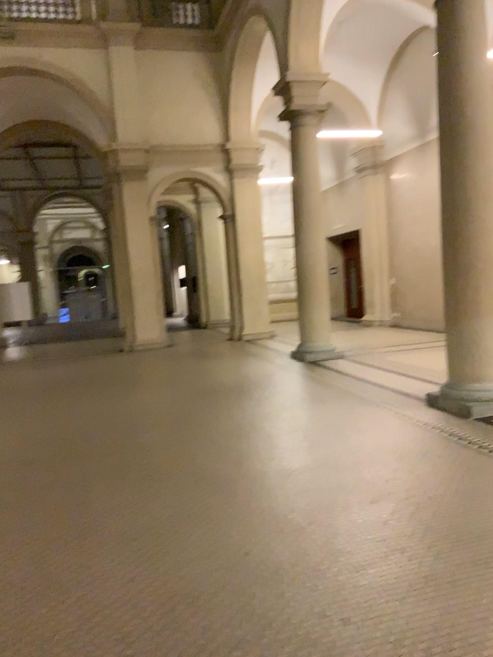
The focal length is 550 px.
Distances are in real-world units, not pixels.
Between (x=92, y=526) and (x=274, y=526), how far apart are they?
110 centimetres

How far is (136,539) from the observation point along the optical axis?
3080 mm

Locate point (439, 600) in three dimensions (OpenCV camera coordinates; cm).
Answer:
(83, 120, 234)

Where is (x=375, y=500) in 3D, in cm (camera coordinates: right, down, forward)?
(80, 111, 340)

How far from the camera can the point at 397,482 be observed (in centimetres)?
366

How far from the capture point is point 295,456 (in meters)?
4.32

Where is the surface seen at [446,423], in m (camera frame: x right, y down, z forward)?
(1.79, 0.91, 4.87)

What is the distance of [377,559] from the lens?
106 inches

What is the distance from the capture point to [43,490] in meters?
3.92

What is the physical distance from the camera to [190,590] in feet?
8.32

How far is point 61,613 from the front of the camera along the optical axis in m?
2.41

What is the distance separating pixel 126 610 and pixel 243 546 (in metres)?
0.73

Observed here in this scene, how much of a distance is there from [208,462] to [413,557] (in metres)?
1.98

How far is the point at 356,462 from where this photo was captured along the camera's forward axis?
4.11 metres

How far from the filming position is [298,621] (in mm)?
2266
